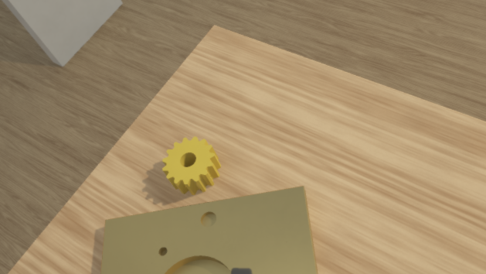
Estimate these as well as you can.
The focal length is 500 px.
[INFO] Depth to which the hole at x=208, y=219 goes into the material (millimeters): 3
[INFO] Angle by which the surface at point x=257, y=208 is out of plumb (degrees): 90
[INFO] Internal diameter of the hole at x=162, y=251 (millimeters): 5
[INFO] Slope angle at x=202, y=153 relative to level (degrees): 0
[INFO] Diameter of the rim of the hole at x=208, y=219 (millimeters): 10
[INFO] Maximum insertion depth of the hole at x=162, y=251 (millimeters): 5
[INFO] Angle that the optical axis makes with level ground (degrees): 55
